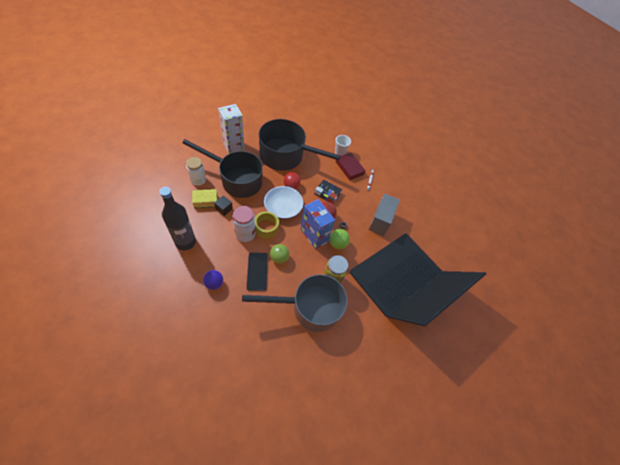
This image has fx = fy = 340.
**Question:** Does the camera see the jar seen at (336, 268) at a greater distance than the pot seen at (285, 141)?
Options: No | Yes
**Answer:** No

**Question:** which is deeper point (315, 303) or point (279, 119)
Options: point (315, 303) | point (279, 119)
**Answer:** point (279, 119)

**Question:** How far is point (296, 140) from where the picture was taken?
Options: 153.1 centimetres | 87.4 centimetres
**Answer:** 153.1 centimetres

